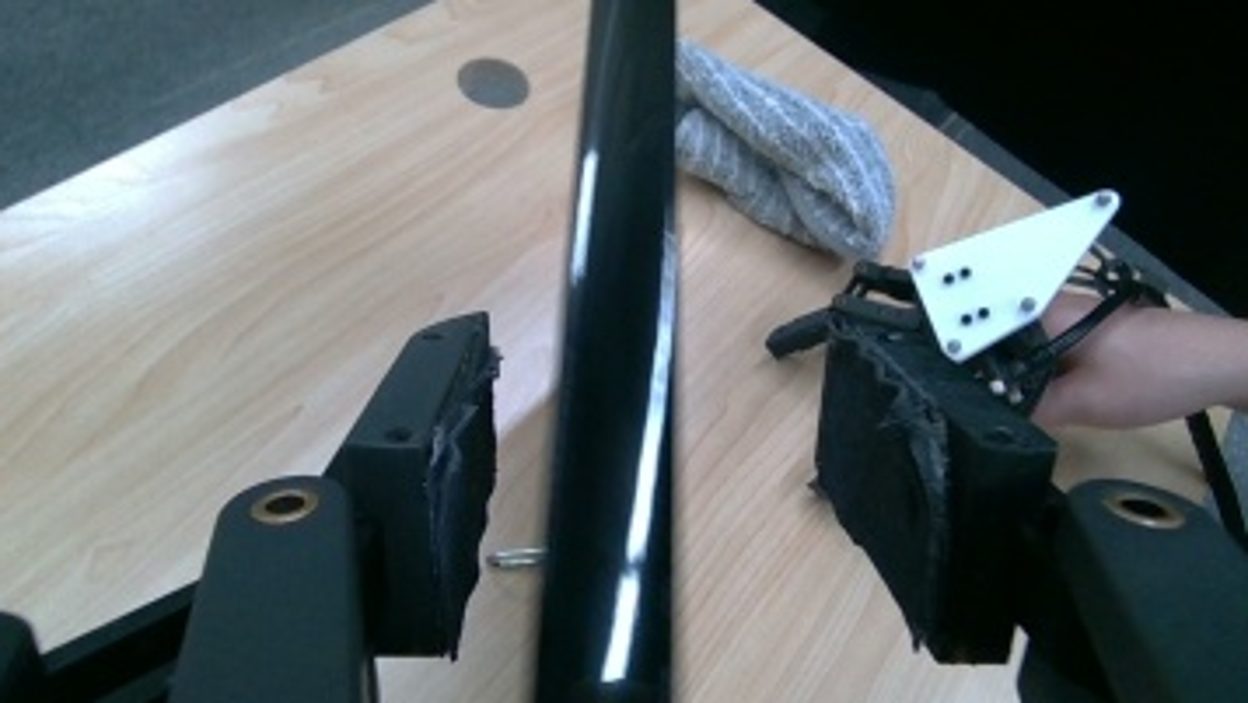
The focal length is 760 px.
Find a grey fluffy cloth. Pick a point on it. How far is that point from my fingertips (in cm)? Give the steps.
Where the fingertips would meet: at (651, 377), depth ≈ 11.2 cm
Grey fluffy cloth: at (781, 148), depth ≈ 45.5 cm
Forward = object depth - fingertip depth = 45.5 - 11.2 = 34.3 cm
Right of the fingertips ≈ 10.9 cm
Down from the fingertips ≈ -13.1 cm
Total distance = √(forward² + right² + down²) = √(34.3² + 10.9² + (-13.1)²) = 38.3 cm
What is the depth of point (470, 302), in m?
0.421
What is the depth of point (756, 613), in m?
0.368
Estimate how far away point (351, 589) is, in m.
0.062
